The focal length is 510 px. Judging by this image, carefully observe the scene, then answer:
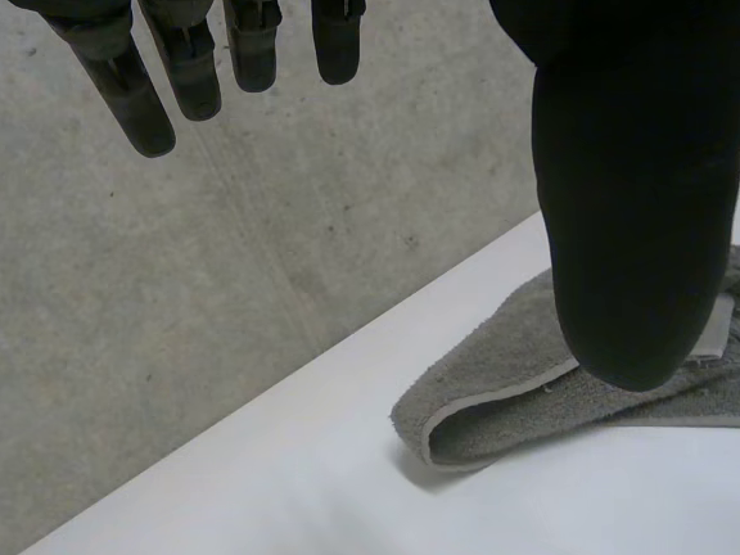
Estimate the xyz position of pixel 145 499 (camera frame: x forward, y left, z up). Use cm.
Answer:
(56.7, 25.7, -25.4)

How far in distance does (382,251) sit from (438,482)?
40.5 centimetres

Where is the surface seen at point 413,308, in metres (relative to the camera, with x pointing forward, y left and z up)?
(0.749, -0.063, -0.047)

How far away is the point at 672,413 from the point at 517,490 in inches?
5.24

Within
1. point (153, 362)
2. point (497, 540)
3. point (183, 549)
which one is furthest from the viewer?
point (153, 362)

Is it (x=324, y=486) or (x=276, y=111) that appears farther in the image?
(x=276, y=111)

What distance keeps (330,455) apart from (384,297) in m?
0.308

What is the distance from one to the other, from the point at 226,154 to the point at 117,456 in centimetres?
40.4

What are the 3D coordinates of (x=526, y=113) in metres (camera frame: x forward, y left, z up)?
(0.893, -0.274, 0.289)

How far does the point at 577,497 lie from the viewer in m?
0.363

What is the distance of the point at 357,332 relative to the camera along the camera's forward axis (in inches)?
29.45

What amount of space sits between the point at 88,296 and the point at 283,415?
27.3 centimetres

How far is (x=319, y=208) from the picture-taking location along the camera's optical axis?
71.6 cm

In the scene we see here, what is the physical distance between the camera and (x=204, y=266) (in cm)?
64.7

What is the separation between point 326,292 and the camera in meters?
0.730

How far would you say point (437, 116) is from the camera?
800 mm

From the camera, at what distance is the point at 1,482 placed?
21.92 inches

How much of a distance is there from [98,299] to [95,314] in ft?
0.056

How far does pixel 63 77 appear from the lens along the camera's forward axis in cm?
55.8

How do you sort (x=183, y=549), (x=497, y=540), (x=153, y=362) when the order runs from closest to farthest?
(x=497, y=540) → (x=183, y=549) → (x=153, y=362)

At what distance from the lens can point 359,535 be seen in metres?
0.409

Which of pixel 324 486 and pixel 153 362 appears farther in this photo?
pixel 153 362
